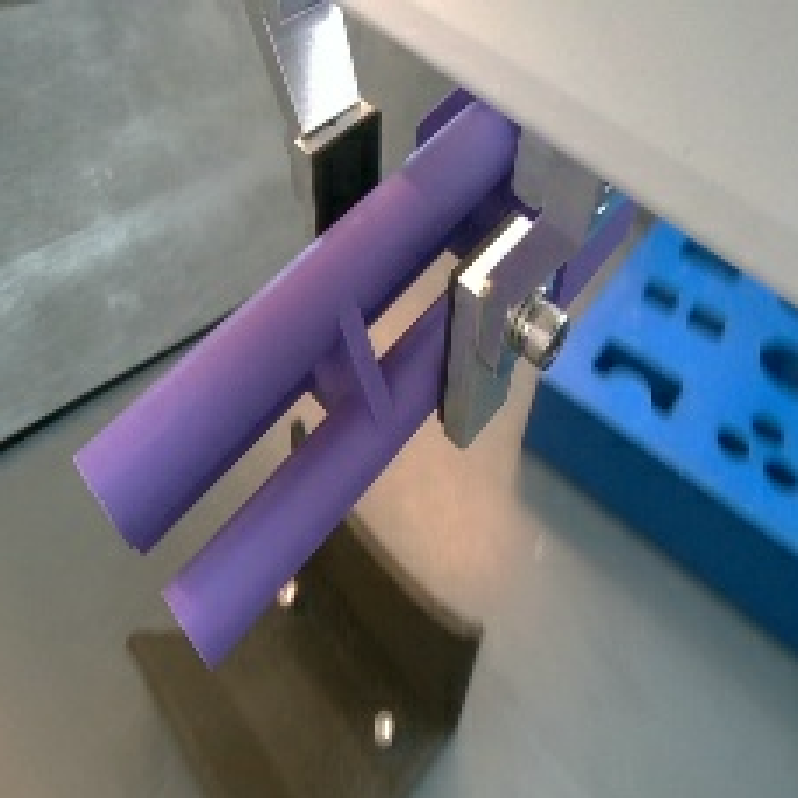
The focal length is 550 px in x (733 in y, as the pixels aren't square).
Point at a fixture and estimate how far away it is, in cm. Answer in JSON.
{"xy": [327, 701], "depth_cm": 27.0}
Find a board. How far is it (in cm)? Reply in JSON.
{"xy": [712, 386], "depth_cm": 33.9}
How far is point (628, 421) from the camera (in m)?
0.320
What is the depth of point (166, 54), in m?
0.421
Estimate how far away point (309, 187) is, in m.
0.137
